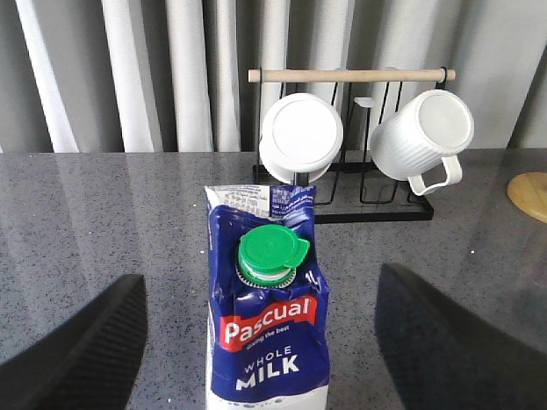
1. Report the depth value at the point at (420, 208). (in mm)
577
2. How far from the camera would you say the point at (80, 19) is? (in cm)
57.2
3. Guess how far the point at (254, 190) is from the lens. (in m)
0.246
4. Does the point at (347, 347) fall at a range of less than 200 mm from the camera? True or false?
false
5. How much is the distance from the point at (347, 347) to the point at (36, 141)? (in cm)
56.9
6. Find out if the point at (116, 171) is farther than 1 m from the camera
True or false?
false
